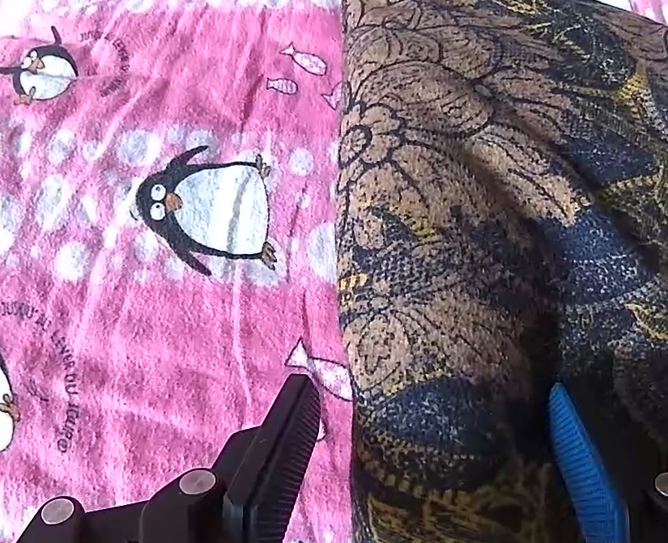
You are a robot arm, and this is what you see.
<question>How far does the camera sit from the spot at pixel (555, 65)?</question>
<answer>Roughly 0.161 m</answer>
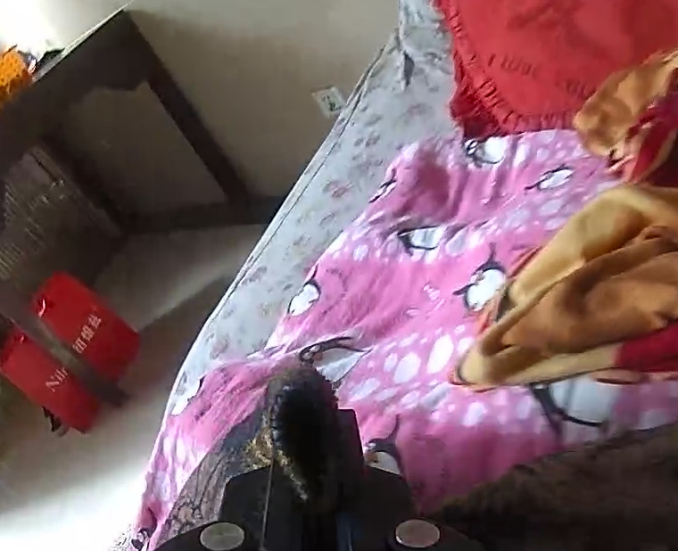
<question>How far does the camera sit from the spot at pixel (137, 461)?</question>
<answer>Roughly 1.229 m</answer>
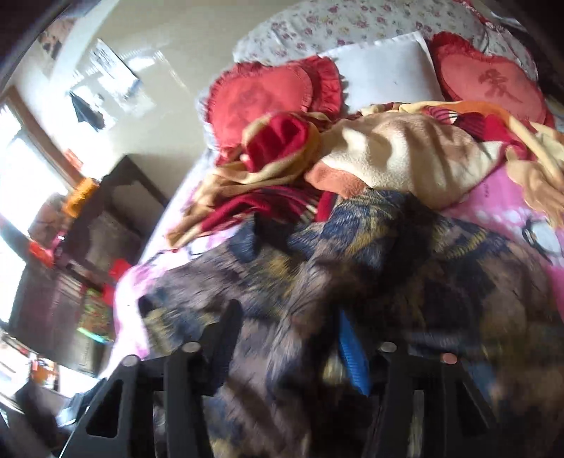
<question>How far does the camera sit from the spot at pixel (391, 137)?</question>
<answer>Roughly 0.158 m</answer>
